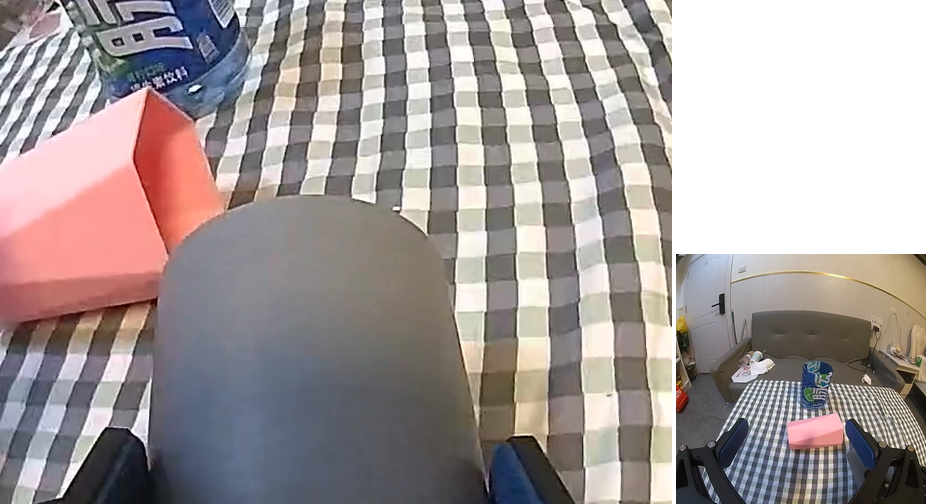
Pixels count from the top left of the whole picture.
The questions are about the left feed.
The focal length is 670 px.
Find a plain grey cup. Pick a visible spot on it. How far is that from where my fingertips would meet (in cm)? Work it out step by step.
Where the fingertips would meet: at (326, 452), depth: about 12.9 cm
Plain grey cup: at (309, 473), depth: about 9.8 cm
Ahead = object depth - fingertip depth = 9.8 - 12.9 = -3.1 cm
Right of the fingertips: about -0.3 cm
Down from the fingertips: about -0.6 cm
Distance = sqrt(ahead^2 + right^2 + down^2) = sqrt((-3.1)^2 + (-0.3)^2 + (-0.6)^2) = 3.2 cm
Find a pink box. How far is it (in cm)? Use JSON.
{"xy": [77, 224], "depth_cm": 18.9}
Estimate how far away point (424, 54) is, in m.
0.273
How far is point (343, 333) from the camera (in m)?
0.112
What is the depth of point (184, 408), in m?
0.112
